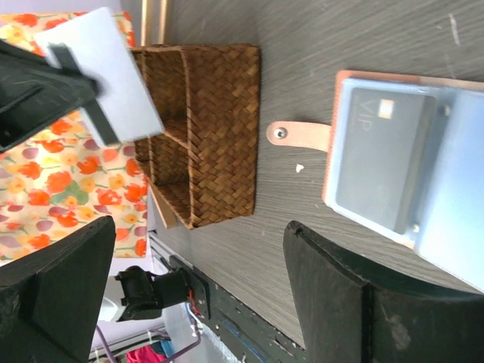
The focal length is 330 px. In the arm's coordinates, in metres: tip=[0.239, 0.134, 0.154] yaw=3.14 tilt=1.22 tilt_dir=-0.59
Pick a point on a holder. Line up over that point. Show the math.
Holder: at (465, 187)
Spot straight below the gripper: (393, 185)
Gap right in the image ~ 0.038 m
Gap up in the image ~ 0.011 m
Image right, in the arm's axes = (cos(yaw), sin(yaw)) = (cos(3.14), sin(3.14)) = (-1.000, 0.002)
Image up, in the arm's axes = (-sin(yaw), cos(yaw)) = (-0.002, -1.000)
Move = gap right * image right + gap up * image up = 0.038 * (-1.000, 0.002) + 0.011 * (-0.002, -1.000) = (-0.038, -0.011) m
Goal = tip + move = (0.239, 0.134) + (-0.038, -0.011) = (0.201, 0.123) m
Length of the move = sqrt((-0.038)**2 + (-0.011)**2) = 0.040 m
Lined up before the move (within 0.02 m)? 0.040 >= 0.02, so no
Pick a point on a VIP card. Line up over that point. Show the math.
VIP card: at (382, 157)
Spot straight below the gripper: (393, 185)
Gap right in the image ~ -0.010 m
Gap up in the image ~ 0.015 m
Image right, in the arm's axes = (cos(yaw), sin(yaw)) = (cos(3.14), sin(3.14)) = (-1.000, 0.002)
Image up, in the arm's axes = (-sin(yaw), cos(yaw)) = (-0.002, -1.000)
Move = gap right * image right + gap up * image up = -0.010 * (-1.000, 0.002) + 0.015 * (-0.002, -1.000) = (0.010, -0.015) m
Goal = tip + move = (0.239, 0.134) + (0.010, -0.015) = (0.249, 0.119) m
Length of the move = sqrt(0.010**2 + (-0.015)**2) = 0.018 m
Lined up before the move (within 0.02 m)? 0.018 < 0.02, so yes
